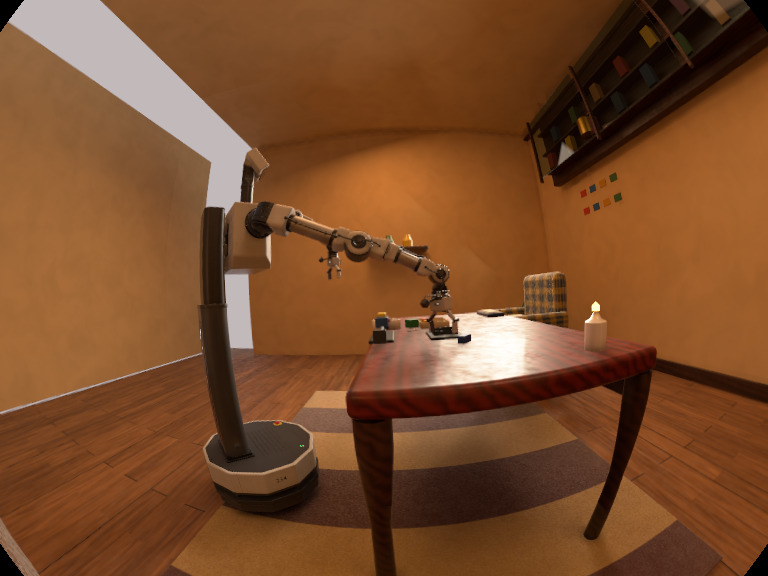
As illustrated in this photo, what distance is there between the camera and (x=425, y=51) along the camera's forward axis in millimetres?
2414

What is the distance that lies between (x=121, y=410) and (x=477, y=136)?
20.298 ft

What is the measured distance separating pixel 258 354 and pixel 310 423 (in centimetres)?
298.6

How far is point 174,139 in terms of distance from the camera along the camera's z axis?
3.38 metres

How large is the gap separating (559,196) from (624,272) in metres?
1.75

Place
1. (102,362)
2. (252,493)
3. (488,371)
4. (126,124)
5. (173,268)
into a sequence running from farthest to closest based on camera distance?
(173,268) > (126,124) > (102,362) > (252,493) > (488,371)

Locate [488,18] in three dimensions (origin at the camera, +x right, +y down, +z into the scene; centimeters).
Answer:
(109.6, -282.7, 178.0)

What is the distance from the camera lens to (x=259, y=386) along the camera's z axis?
270.1 cm

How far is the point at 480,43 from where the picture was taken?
218.9cm

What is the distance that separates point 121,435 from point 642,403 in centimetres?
283.5

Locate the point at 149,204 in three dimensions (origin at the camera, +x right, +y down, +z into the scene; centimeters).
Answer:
(-359.1, -127.8, 305.2)

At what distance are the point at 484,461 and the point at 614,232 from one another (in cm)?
297.5

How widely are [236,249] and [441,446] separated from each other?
4.955ft

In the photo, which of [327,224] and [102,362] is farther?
[327,224]

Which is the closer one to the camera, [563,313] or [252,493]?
[252,493]

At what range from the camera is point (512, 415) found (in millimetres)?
1717

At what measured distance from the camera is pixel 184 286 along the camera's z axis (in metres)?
3.99

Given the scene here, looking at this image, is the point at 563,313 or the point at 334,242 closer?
the point at 334,242

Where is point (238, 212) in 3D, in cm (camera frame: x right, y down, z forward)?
(-57.8, -30.0, 97.4)

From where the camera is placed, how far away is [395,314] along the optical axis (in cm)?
426.7

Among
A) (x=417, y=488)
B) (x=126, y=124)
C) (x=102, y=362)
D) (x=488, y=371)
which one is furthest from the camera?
(x=126, y=124)

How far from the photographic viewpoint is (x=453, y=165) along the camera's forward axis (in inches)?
167.89

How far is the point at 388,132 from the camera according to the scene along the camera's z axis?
14.169ft
